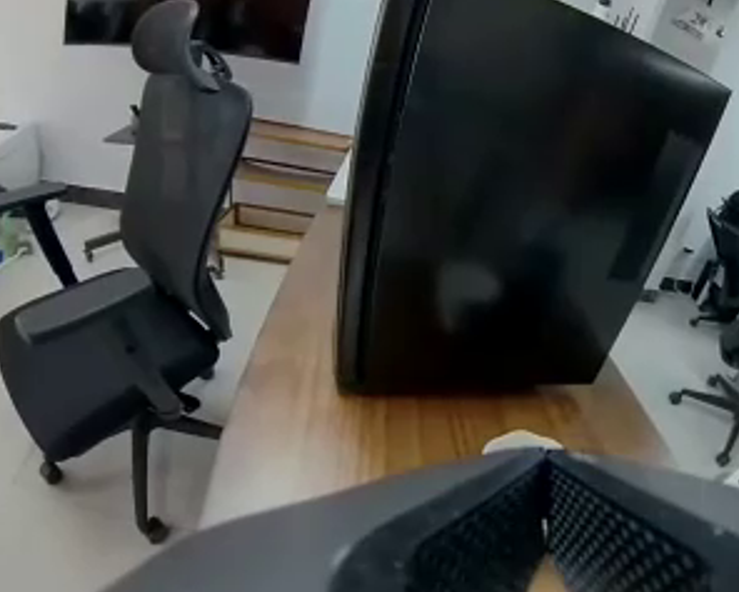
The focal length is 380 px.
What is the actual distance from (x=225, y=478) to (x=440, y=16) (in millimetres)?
475

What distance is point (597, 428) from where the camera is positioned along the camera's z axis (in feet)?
1.49

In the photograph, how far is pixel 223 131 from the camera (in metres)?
0.75

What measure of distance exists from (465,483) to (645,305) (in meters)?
2.71

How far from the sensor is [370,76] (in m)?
0.30

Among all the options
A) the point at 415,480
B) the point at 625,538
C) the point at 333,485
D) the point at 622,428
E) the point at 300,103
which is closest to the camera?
the point at 625,538

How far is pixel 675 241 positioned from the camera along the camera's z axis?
1908 millimetres

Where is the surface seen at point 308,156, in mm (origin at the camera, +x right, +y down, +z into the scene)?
(-336, -696, 1950)

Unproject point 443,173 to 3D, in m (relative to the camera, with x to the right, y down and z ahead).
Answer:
(0.062, -0.112, 0.333)

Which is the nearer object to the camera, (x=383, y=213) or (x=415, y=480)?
(x=415, y=480)

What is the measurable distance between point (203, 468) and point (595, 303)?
1132mm

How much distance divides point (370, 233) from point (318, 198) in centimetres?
177.2

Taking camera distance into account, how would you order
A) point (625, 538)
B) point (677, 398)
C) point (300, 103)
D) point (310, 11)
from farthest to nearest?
point (300, 103), point (310, 11), point (677, 398), point (625, 538)

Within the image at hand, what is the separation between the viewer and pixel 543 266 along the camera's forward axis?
0.38 metres

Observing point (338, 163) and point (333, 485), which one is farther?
point (338, 163)

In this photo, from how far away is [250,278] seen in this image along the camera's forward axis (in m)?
1.95

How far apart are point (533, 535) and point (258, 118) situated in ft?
7.18

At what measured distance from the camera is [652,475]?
72mm

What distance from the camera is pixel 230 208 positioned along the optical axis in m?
2.15

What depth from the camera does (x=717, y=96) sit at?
0.25 meters

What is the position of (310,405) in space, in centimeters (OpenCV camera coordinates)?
(-7.6, 13.4, 48.7)

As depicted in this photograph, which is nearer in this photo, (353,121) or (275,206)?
(353,121)
